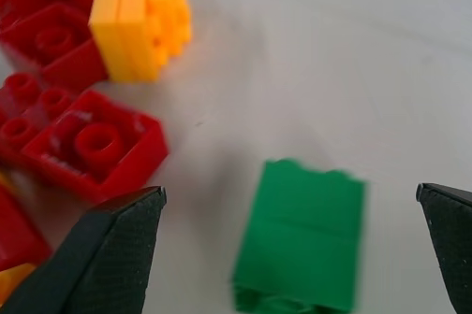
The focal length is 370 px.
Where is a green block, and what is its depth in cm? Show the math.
Location: (301, 245)
Edges: (246, 231), (359, 258)
Apparent size = √((359 - 246)² + (258 - 231)²) = 116 px
Physical size ≈ 3.5 cm
Depth = focal length · physical size / apparent size = 370 · 3.5 / 116 = 11.2 cm
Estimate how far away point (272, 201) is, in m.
0.119
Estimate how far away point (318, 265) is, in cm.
10.7
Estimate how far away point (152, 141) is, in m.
0.134
